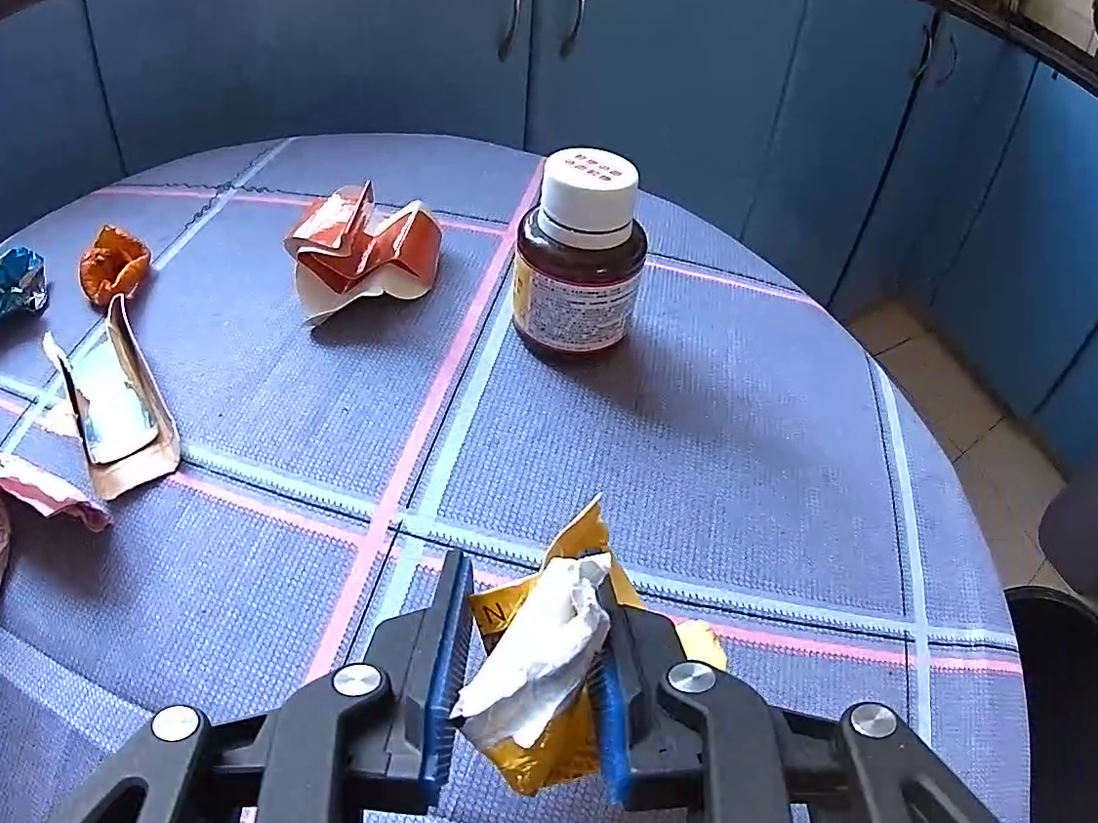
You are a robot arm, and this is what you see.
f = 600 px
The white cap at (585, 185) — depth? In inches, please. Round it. 7 in
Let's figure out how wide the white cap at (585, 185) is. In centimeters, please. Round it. 3 cm
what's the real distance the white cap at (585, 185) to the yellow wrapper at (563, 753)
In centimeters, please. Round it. 15 cm
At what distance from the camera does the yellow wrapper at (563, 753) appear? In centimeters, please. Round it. 9 cm
